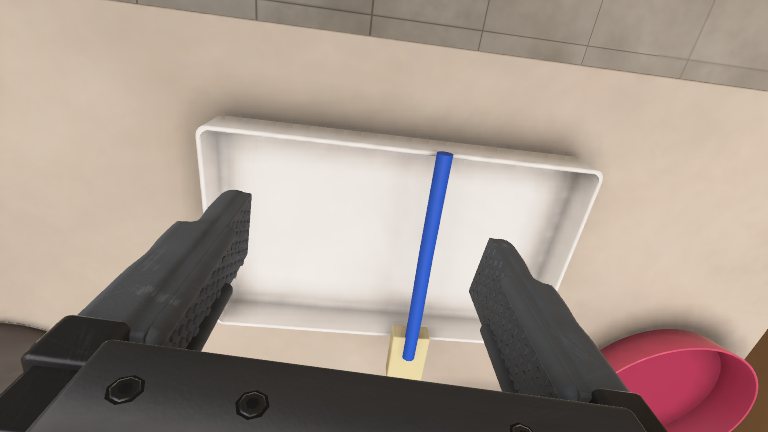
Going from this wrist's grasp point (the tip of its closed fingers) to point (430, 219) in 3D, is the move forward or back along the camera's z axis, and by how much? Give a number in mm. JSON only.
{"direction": "forward", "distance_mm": 218}

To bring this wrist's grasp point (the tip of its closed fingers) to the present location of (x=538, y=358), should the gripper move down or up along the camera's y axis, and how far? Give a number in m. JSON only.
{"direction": "down", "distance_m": 0.028}

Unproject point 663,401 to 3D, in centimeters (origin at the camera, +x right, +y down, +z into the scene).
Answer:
(45.1, 29.9, 60.1)

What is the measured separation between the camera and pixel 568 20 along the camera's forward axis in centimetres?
100.1

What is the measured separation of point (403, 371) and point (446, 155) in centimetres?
27.3

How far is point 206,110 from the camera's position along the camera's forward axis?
38.2cm

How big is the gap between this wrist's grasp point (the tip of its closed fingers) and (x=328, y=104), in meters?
0.268

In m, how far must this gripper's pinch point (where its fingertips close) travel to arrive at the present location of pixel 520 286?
0.061

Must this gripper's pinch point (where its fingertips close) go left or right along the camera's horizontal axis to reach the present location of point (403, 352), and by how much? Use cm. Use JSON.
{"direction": "right", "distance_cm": 3.0}

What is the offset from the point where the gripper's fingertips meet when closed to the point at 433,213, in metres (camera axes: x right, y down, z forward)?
(0.055, -0.015, 0.214)

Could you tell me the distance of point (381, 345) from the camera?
0.535 m

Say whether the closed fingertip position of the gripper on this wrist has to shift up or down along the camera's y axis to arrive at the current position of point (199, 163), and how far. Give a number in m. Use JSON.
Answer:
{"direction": "up", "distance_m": 0.062}

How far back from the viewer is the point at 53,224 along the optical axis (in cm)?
43.5

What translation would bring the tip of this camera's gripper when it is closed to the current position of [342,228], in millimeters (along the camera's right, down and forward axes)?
(-43, 3, 290)

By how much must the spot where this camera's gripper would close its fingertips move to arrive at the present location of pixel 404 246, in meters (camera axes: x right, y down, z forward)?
(0.032, 0.025, 0.303)

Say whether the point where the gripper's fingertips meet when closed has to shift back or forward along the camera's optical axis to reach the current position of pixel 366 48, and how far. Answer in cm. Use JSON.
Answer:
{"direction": "forward", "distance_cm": 20.8}

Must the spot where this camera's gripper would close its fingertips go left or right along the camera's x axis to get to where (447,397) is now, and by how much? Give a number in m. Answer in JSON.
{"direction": "right", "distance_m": 0.017}

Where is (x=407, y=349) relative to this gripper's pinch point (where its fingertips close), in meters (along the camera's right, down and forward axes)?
(0.034, 0.144, 0.283)
